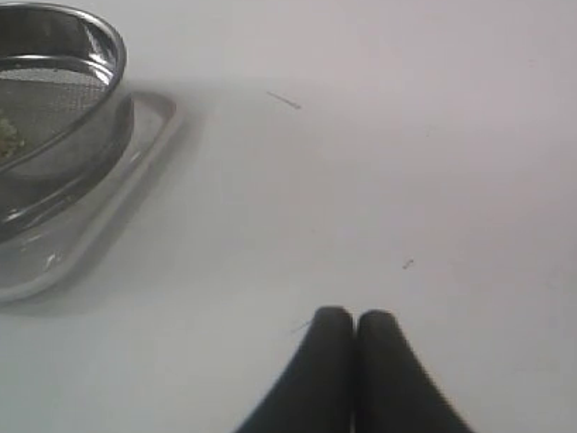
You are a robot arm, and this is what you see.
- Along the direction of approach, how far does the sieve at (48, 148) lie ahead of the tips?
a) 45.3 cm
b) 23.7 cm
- b)
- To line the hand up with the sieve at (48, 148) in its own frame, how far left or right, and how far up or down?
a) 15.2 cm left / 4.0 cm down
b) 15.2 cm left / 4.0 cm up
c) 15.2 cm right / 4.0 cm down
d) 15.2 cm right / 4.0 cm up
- a)
